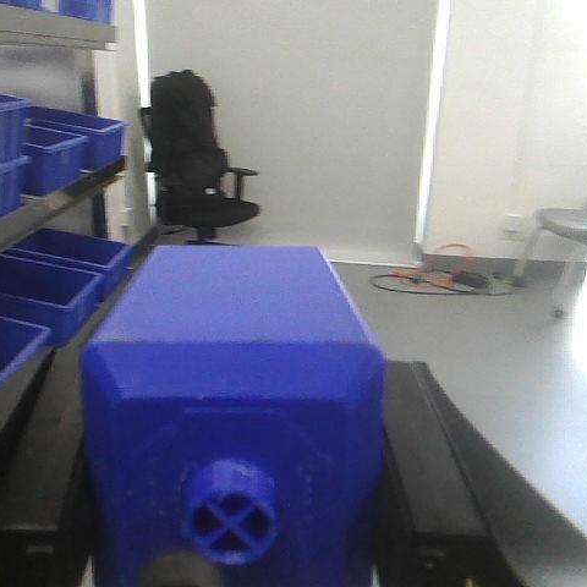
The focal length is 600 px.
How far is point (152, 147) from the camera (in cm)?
418.5
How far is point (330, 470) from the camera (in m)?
0.08
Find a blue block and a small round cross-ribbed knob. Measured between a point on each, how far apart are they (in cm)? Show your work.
Blue block: at (231, 318), depth ~ 9.3 cm
Small round cross-ribbed knob: at (229, 511), depth ~ 7.7 cm
Offset across the image ~ 2.3 cm
Depth offset = 9.3 - 7.7 = 1.6 cm
Straight-line distance = sqrt(offset across the image**2 + depth offset**2) = sqrt(2.3**2 + 1.6**2) = 2.8 cm
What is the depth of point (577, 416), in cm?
246.1
